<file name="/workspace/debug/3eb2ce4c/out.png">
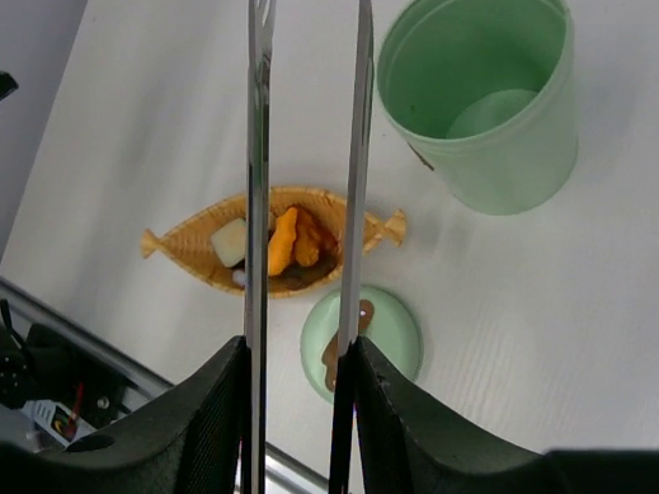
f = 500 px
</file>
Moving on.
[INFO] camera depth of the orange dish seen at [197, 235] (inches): 20.1
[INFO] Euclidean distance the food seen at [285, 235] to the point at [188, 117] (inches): 9.5
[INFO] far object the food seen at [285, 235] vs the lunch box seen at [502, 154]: food
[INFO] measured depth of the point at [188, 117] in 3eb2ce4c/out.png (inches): 23.1
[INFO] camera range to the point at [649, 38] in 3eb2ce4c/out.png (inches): 14.9
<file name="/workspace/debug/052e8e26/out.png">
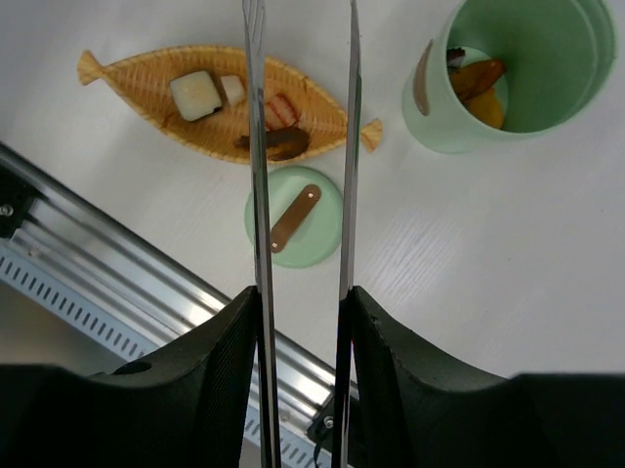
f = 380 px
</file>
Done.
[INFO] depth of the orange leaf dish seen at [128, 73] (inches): 14.4
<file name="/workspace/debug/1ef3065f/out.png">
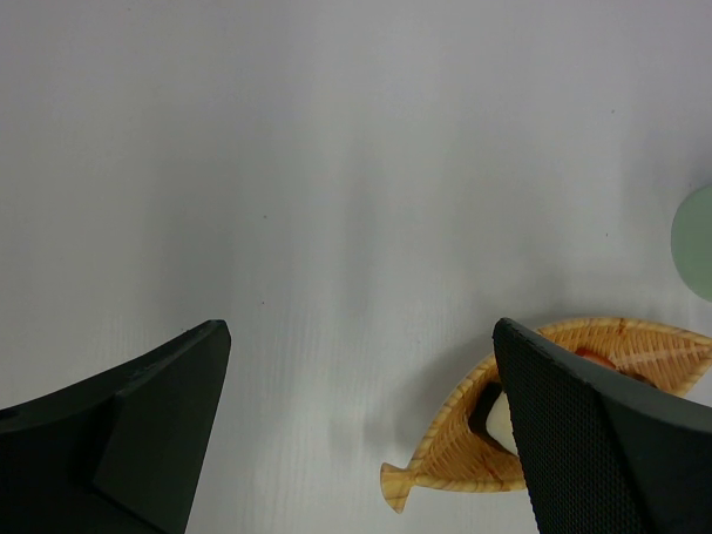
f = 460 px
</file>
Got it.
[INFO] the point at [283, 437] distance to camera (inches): 12.5
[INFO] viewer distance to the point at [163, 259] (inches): 12.1
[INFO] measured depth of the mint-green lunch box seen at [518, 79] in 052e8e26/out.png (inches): 13.7
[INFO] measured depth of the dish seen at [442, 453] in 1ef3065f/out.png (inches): 12.2
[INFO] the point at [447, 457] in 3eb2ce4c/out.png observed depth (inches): 2.5
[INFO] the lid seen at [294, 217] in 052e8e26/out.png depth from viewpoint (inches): 14.9
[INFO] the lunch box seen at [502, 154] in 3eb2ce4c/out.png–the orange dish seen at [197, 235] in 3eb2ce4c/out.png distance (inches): 12.9
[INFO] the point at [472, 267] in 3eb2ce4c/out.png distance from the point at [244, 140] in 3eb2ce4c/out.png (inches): 11.0
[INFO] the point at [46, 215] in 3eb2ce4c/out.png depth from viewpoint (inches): 27.1
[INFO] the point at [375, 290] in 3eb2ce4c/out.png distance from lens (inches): 16.6
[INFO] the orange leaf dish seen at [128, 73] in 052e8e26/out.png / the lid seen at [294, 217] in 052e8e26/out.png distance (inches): 8.3
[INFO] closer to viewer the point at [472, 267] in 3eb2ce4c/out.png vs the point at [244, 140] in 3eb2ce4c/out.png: point at [472, 267] in 3eb2ce4c/out.png
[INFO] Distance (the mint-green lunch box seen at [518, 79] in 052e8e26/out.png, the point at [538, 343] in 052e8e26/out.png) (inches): 11.0
